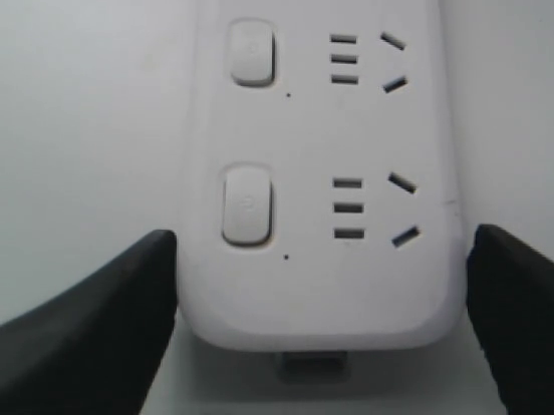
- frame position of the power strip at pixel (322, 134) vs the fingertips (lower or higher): Higher.
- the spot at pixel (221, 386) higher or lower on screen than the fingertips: Lower.
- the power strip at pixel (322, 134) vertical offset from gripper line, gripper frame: Up by 31 millimetres.
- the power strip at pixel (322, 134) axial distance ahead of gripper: 20 millimetres.
